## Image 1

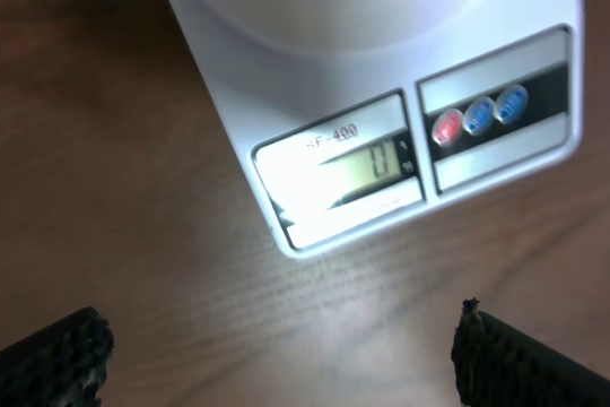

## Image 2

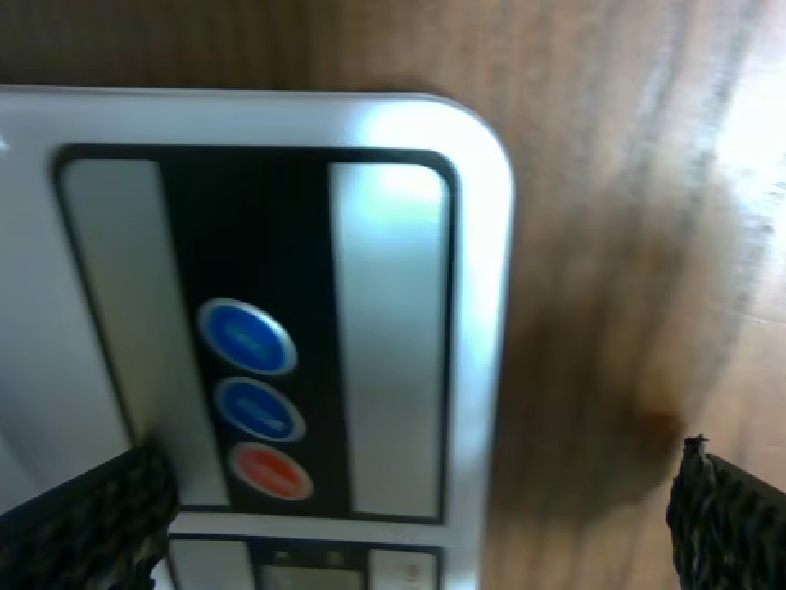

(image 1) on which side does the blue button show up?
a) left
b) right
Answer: b) right
